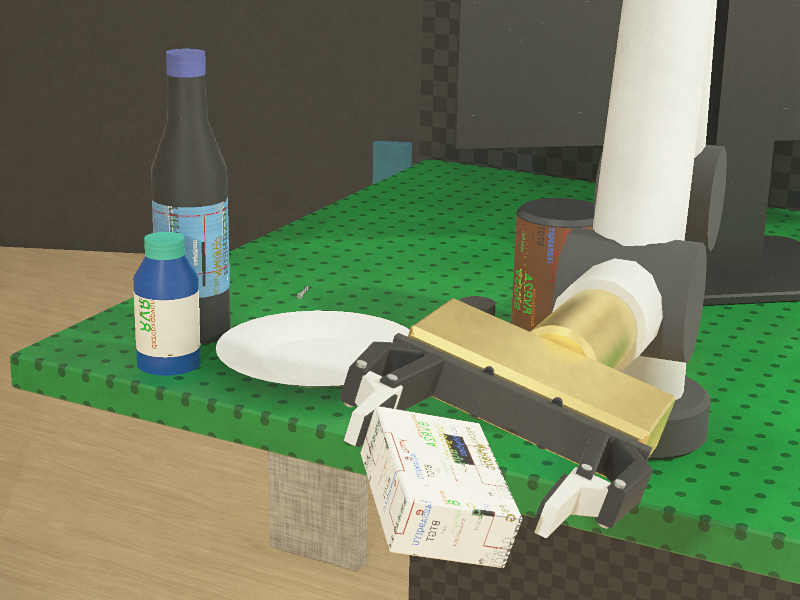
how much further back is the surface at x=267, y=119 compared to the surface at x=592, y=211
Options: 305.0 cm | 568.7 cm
305.0 cm

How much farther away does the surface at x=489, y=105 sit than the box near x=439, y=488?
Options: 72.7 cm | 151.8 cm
72.7 cm

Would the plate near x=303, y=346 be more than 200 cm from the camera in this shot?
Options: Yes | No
No

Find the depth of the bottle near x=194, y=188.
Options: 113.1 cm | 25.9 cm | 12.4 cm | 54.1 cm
113.1 cm

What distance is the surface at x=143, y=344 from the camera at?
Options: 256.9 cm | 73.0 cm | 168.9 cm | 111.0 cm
111.0 cm

